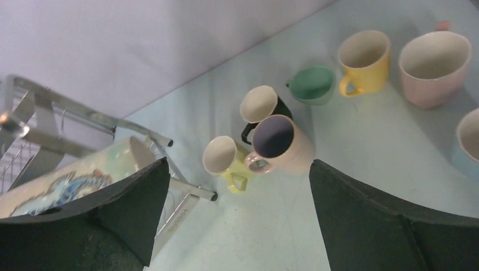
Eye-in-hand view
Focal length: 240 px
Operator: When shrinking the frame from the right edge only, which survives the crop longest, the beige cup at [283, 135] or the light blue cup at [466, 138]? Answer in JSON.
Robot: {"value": "the beige cup"}
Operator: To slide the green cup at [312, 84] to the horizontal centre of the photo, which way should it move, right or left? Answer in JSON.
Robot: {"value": "left"}
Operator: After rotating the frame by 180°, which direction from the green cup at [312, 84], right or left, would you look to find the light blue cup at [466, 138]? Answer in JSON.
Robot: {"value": "left"}
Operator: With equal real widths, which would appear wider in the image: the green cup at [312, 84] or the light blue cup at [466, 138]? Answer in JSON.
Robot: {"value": "the light blue cup"}
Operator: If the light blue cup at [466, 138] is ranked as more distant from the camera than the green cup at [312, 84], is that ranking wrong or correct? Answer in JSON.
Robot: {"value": "wrong"}
